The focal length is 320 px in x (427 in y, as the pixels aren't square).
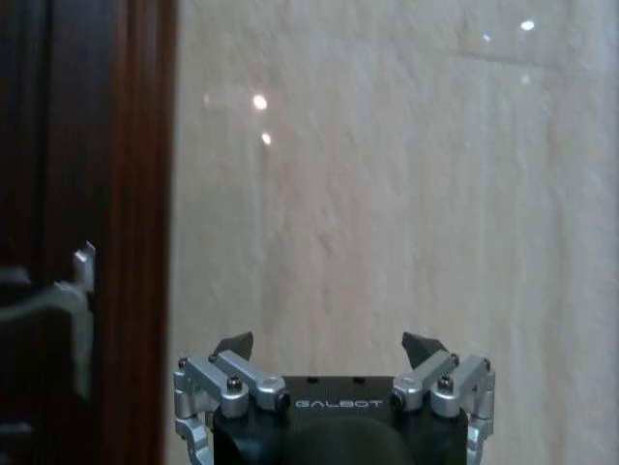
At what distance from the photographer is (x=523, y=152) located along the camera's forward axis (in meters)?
0.352

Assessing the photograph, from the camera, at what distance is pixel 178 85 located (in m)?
0.302

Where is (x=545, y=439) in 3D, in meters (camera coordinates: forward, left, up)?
(0.344, -0.256, -0.166)

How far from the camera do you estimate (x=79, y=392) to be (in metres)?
0.375

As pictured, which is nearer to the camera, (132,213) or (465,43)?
(132,213)

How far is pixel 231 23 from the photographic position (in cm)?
31.7

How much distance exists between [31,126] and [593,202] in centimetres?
67.0

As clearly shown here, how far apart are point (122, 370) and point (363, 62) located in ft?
1.057

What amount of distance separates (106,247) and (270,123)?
175 mm

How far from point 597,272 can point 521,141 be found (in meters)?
0.143

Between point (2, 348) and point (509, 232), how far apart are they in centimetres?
59.3

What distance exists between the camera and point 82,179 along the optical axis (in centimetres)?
38.4

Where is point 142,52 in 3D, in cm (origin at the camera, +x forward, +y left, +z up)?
(28.8, 15.7, 12.8)

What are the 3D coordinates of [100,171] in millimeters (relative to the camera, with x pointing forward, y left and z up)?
(296, 202, 47)

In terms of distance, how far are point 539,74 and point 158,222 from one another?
425 mm

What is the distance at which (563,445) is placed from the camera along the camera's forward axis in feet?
1.137

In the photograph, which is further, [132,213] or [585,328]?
[585,328]

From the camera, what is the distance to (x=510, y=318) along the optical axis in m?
0.344

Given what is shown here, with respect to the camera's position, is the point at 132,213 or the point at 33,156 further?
the point at 33,156

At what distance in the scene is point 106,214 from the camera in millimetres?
286

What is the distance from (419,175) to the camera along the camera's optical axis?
33.6 cm
